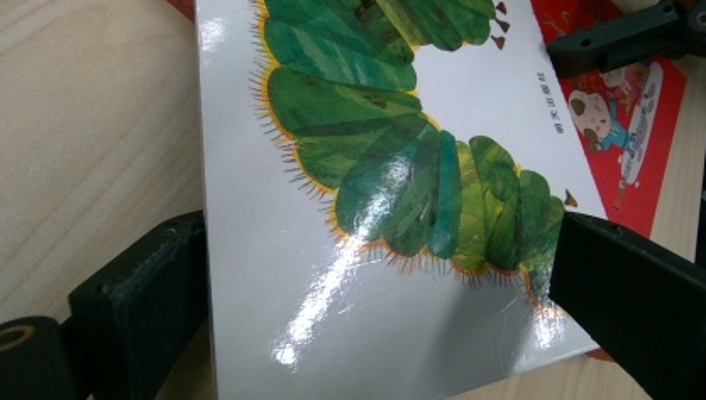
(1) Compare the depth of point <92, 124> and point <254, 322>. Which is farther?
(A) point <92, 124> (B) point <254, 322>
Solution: A
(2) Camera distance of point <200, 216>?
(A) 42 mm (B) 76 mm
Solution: B
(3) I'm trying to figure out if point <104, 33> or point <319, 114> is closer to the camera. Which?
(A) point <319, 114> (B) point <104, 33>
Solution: A
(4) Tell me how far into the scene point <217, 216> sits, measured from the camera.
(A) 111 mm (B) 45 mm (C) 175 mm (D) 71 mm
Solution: D
